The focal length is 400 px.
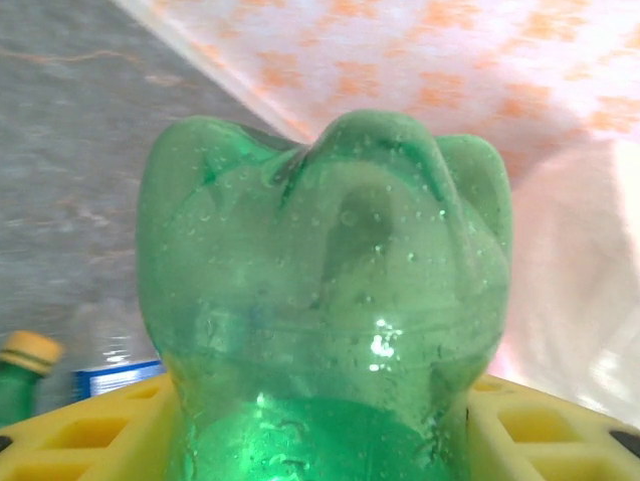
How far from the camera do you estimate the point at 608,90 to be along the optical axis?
412 mm

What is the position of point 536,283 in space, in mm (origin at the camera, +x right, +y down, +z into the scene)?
(138, 27, 253)

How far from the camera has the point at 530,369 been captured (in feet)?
0.832

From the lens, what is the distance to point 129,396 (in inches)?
2.97

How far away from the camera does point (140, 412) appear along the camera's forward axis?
0.229ft

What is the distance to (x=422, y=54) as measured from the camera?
421mm

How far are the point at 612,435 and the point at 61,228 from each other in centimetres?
34.8

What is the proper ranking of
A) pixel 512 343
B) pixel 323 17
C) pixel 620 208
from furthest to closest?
pixel 323 17 → pixel 512 343 → pixel 620 208

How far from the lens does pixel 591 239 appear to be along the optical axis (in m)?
0.237

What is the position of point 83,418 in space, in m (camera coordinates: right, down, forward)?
(-0.042, 0.032, 0.069)

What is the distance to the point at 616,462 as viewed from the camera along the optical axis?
5.6 centimetres

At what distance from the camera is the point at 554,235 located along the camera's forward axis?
0.253 m

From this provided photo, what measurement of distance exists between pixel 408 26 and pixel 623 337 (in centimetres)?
33.5

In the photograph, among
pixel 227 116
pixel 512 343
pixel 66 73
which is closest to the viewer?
pixel 512 343

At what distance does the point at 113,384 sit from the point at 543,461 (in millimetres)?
258

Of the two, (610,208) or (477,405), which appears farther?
(610,208)

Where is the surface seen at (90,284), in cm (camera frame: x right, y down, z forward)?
(-18.0, 3.4, 30.6)

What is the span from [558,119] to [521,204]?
9.07 inches

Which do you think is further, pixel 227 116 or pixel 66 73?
pixel 227 116

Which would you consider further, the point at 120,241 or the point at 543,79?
the point at 543,79

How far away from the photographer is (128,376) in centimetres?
25.2

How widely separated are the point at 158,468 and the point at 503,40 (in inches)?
17.89

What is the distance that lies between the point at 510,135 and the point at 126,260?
1.468ft
